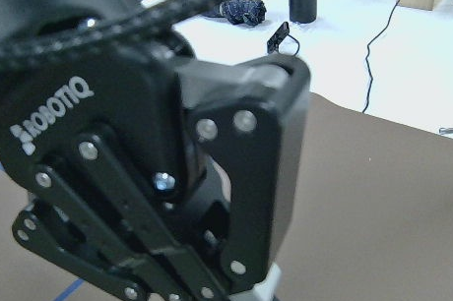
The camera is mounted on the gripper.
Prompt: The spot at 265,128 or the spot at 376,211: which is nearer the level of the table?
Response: the spot at 376,211

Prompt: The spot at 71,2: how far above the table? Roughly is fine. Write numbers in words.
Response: forty-one centimetres

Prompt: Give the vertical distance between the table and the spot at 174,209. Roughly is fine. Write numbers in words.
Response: thirty-five centimetres

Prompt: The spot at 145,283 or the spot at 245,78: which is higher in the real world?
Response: the spot at 245,78

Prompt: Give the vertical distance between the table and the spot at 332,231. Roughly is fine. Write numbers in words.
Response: zero centimetres

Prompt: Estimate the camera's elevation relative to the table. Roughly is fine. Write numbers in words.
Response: forty-five centimetres

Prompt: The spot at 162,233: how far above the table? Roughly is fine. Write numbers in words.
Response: thirty-five centimetres

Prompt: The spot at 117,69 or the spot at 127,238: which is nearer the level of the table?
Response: the spot at 127,238

